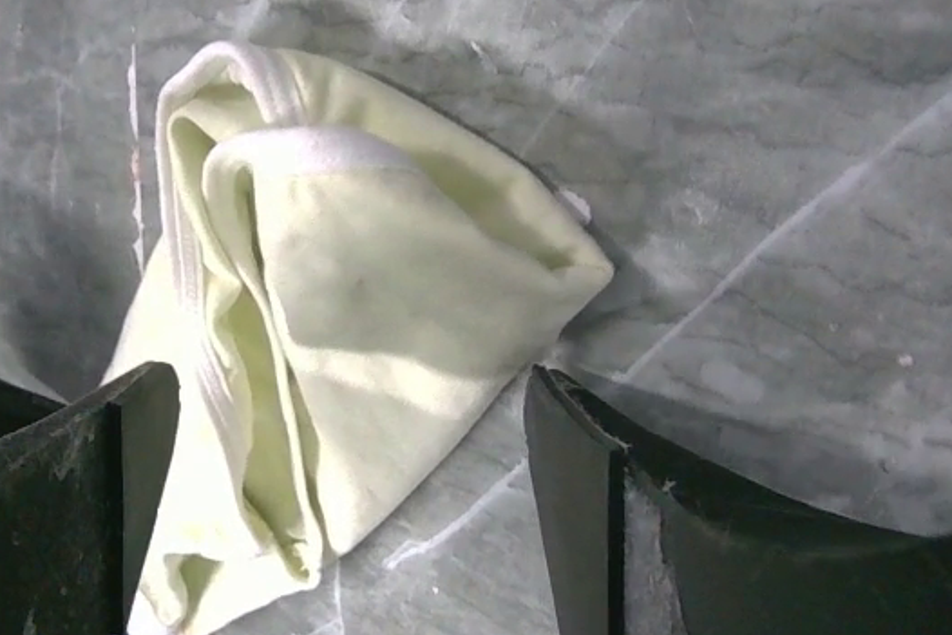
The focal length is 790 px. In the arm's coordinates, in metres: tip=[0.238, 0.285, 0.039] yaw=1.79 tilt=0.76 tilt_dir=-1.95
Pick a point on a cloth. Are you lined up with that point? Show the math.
Cloth: pixel (375, 270)
Spot straight below the gripper: (379, 364)
Gap right in the image ≈ 0.004 m
Gap up in the image ≈ 0.024 m
Image right, in the arm's axes = (cos(yaw), sin(yaw)) = (cos(1.79), sin(1.79)) = (-0.217, 0.976)
Image up, in the arm's axes = (-sin(yaw), cos(yaw)) = (-0.976, -0.217)
Move = gap right * image right + gap up * image up = 0.004 * (-0.217, 0.976) + 0.024 * (-0.976, -0.217) = (-0.024, -0.001) m
Target = tip + move = (0.238, 0.285) + (-0.024, -0.001) = (0.214, 0.284) m
Length of the move = sqrt((-0.024)^2 + (-0.001)^2) = 0.024 m
Lined up (within 0.02 m)? 0.024 >= 0.02, so no
